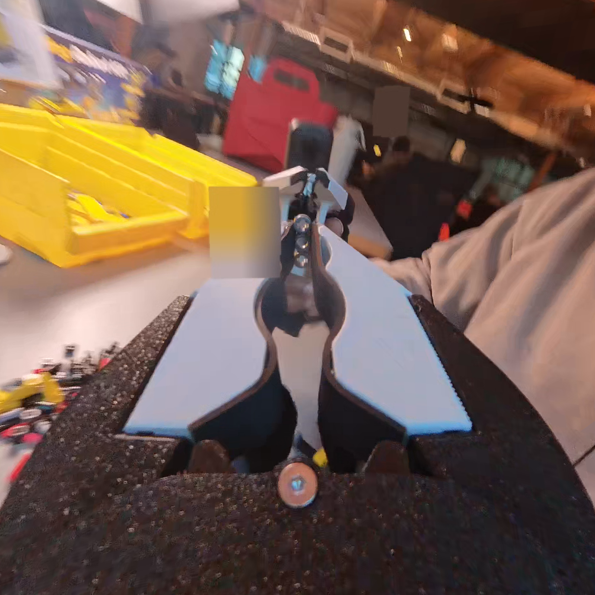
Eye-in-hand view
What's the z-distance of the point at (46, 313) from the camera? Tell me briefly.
Somewhere near 0.324 meters.
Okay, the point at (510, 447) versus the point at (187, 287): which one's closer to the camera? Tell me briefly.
The point at (510, 447) is closer to the camera.
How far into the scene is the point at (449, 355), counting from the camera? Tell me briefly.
The point at (449, 355) sits about 0.079 meters away.
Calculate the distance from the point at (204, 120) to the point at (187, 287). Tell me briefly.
About 4.252 meters apart.
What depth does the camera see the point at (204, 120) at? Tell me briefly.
It's roughly 3.996 meters from the lens.
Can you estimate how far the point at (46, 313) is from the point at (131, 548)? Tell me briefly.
~0.343 meters
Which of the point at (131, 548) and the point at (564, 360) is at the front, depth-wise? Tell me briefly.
The point at (131, 548), it seems.
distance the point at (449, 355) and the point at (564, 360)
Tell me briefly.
The distance is about 0.265 meters.
